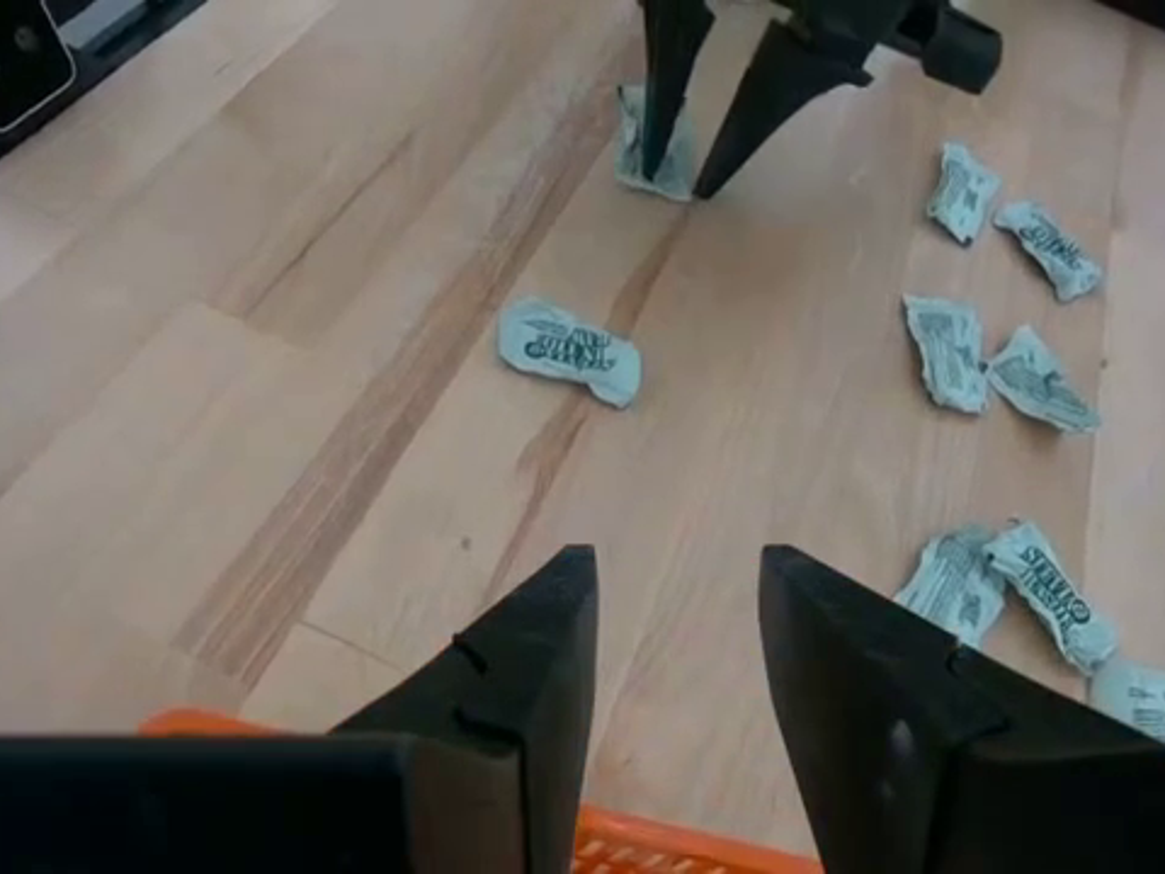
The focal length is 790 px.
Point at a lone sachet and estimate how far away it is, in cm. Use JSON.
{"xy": [574, 348], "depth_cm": 28.5}
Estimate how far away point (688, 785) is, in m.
0.22
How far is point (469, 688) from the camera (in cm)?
6.5
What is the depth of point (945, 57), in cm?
28.7
